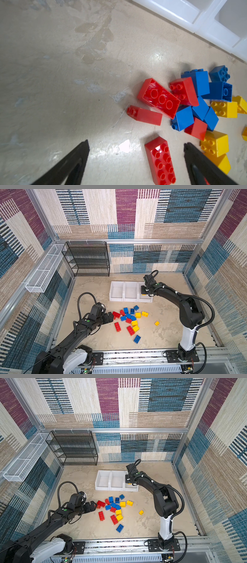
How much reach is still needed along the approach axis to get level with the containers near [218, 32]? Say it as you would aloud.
six inches
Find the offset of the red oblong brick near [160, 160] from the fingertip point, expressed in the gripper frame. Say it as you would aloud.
right by one inch; down by three inches; forward by one inch
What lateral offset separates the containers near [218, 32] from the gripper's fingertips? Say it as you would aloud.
right by six inches
